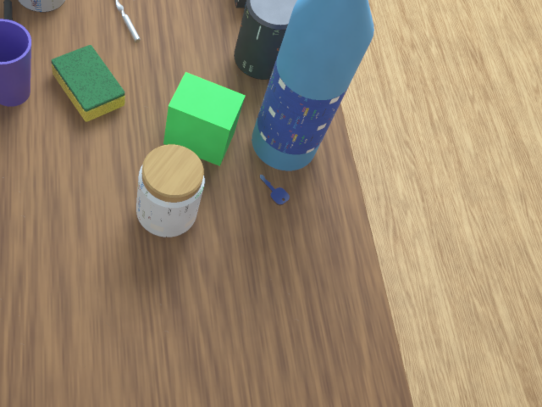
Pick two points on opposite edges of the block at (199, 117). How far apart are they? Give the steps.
Physical size ≈ 8.2 cm
Edge pixels: (168, 105), (233, 131)
Size in the image = √((233 − 168)² + (131 − 105)²) = 70 px
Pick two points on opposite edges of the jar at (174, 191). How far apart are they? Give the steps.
Physical size ≈ 6.9 cm
Edge pixels: (138, 186), (201, 195)
Size in the image = √((201 − 138)² + (195 − 186)²) = 64 px
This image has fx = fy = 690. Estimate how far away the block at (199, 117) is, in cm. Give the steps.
Depth = focal length × physical size ÷ size in the image = 690 × 8.2 ÷ 70 = 80.8 cm
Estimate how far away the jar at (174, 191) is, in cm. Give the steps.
Depth = focal length × physical size ÷ size in the image = 690 × 6.9 ÷ 64 = 74.4 cm
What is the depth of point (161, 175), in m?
0.74
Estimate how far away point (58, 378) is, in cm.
71.9
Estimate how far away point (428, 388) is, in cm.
158.9
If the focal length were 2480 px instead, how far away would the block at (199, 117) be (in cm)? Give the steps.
Depth = focal length × physical size ÷ size in the image = 2480 × 8.2 ÷ 70 = 290.5 cm
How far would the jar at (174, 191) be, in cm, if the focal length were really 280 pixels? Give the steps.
Depth = focal length × physical size ÷ size in the image = 280 × 6.9 ÷ 64 = 30.2 cm
